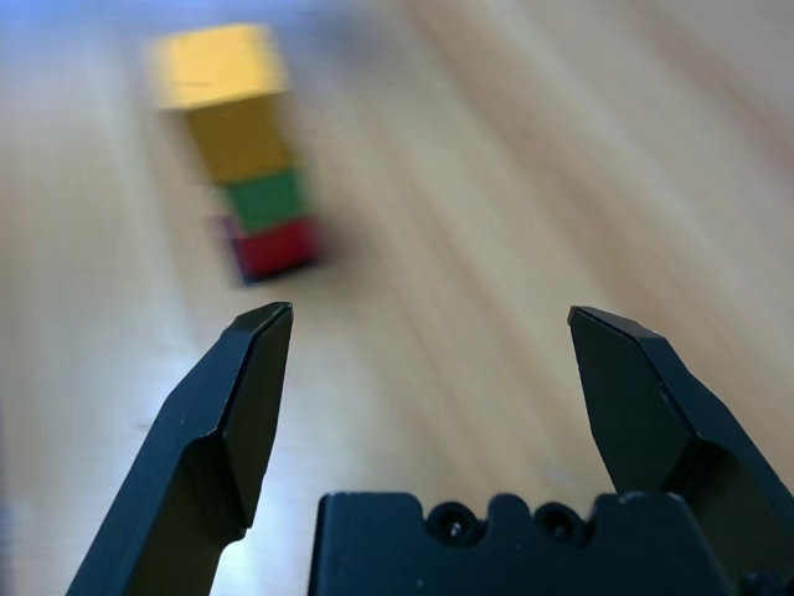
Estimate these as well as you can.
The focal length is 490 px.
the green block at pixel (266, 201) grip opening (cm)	3
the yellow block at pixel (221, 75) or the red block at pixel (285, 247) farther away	red block
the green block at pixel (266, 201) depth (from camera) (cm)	22
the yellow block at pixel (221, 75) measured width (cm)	4
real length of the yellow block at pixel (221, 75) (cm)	6
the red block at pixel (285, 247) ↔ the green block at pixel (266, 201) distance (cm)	4
